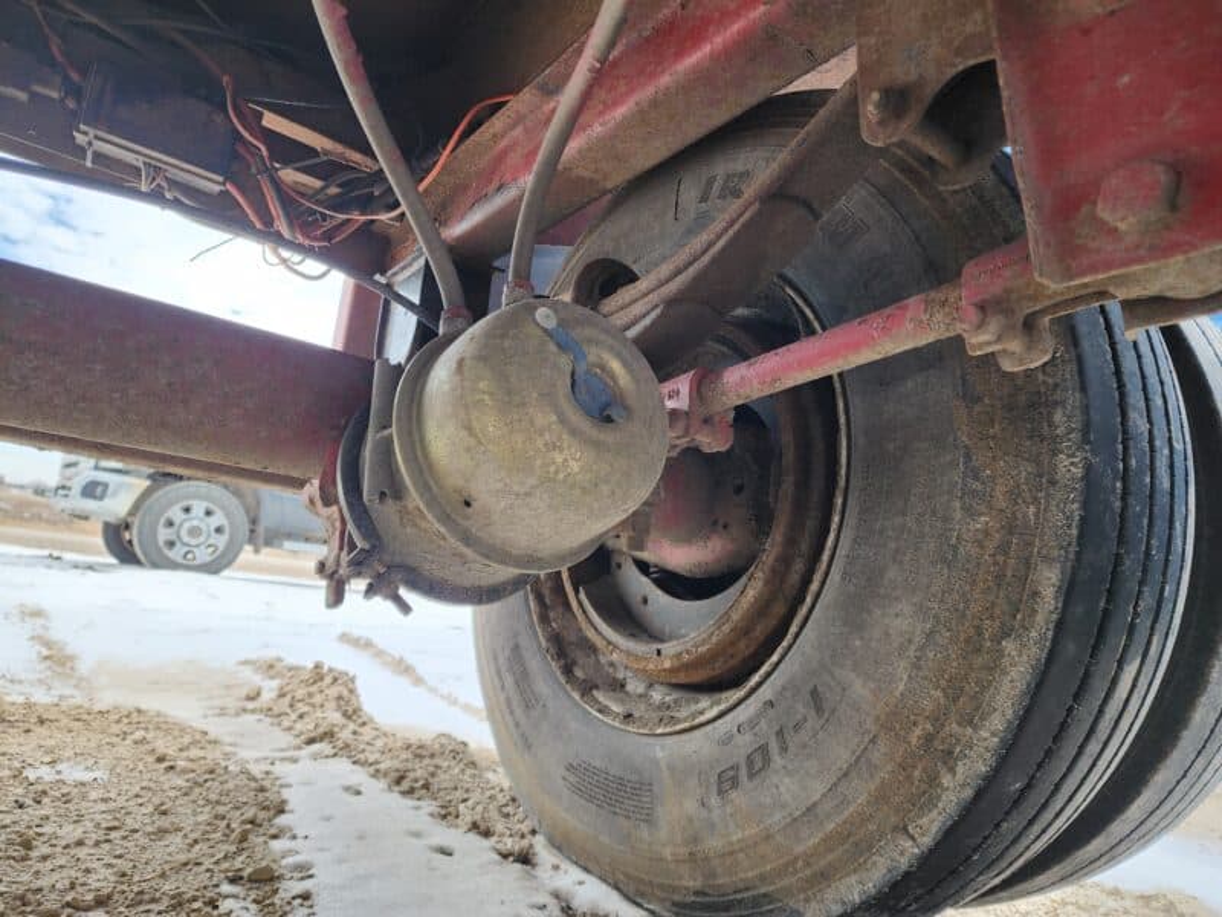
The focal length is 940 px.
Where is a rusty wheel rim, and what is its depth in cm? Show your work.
Pixel: (735, 609)
Edges: (607, 719), (842, 398)
Span in the image = √((842 - 607)² + (719 - 398)²) = 398 px
True span ≈ 51.4 cm
Distance = focal length × true span / span in the image = 940 × 51.4 / 398 = 121.4 cm
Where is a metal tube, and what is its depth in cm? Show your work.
Pixel: (834, 350)
Edges: (663, 390), (960, 304)
Span in the image = √((960 - 663)² + (390 - 304)²) = 309 px
True span ≈ 29.5 cm
Distance = focal length × true span / span in the image = 940 × 29.5 / 309 = 89.7 cm
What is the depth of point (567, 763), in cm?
135.6
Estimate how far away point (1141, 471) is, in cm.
89.9
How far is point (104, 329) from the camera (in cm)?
114.8
